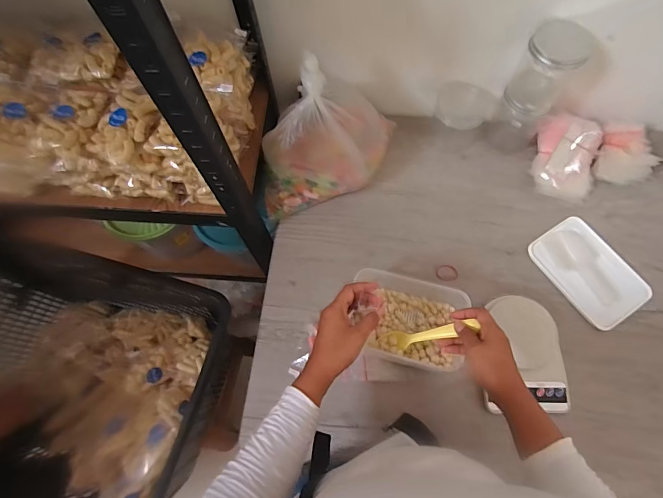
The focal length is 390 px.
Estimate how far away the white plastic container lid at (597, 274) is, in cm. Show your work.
Edge pixels: (546, 231), (631, 315)
Physical size across the view ≈ 21.1 cm
Size in pixels = sqrt((631 - 546)^2 + (315 - 231)^2) = 120 px
Depth = focal length * physical size / size in pixels = 390 * 21.1 / 120 = 68.6 cm
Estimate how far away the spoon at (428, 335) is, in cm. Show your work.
Edge pixels: (389, 342), (480, 327)
Physical size across the view ≈ 13.6 cm
Size in pixels = sqrt((480 - 389)^2 + (342 - 327)^2) = 92 px
Depth = focal length * physical size / size in pixels = 390 * 13.6 / 92 = 57.7 cm
